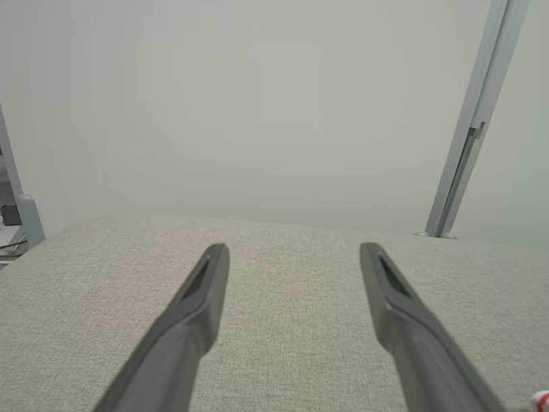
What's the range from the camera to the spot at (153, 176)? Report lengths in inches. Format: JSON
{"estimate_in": 31.2}

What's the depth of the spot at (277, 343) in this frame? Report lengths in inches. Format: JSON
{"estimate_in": 10.1}

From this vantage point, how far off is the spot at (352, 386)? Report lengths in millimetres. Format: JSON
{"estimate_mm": 220}

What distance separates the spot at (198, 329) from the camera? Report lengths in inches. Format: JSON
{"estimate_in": 3.0}

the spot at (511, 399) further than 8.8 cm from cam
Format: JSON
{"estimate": true}

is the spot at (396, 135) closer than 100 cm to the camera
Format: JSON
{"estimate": true}

